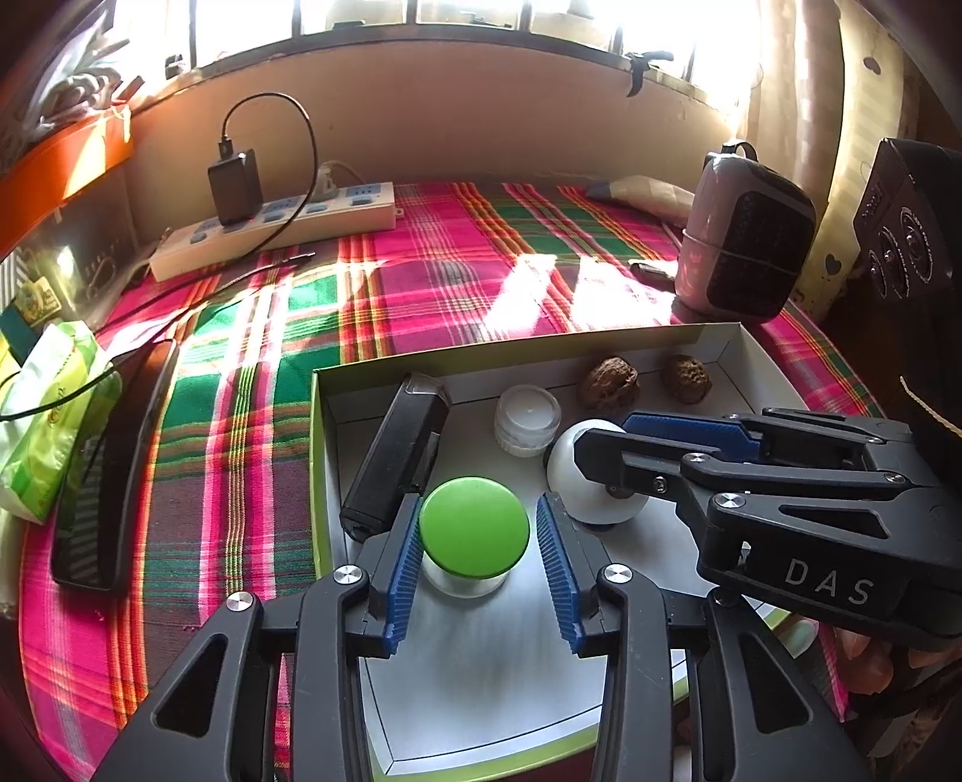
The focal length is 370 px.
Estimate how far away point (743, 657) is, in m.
0.049
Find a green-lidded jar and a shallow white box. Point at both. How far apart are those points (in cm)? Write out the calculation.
Green-lidded jar: pixel (474, 527), depth: about 10.4 cm
Shallow white box: pixel (736, 349), depth: about 19.2 cm
Difference in the image plane: about 17.9 cm
Depth difference = 19.2 - 10.4 = 8.8 cm
Straight-line distance = sqrt(difference in the image plane^2 + depth difference^2) = sqrt(17.9^2 + 8.8^2) = 19.9 cm
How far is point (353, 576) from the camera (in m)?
0.076
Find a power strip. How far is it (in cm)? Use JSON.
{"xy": [271, 222], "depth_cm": 25.5}
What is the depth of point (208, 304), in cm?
21.6
